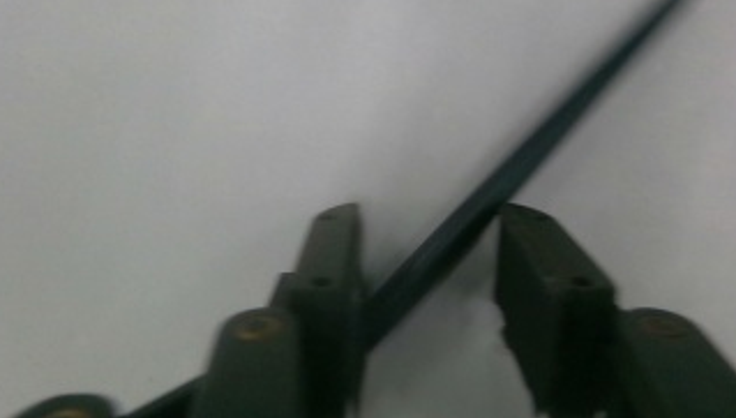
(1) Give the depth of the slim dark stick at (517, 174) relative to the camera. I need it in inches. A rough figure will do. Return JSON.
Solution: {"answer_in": 4}
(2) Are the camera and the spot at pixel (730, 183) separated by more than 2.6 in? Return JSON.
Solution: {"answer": true}
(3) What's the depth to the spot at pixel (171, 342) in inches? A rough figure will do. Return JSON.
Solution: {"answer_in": 4}
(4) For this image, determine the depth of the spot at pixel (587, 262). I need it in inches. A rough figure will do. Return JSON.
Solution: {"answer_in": 3}
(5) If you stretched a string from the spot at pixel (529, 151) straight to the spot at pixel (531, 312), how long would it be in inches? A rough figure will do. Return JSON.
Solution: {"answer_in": 2}
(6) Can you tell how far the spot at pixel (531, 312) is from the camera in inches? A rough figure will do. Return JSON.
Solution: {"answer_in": 3}
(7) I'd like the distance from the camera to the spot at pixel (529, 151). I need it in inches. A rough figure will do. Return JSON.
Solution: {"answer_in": 4}
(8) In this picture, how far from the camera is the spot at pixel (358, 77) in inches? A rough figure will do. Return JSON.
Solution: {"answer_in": 4}
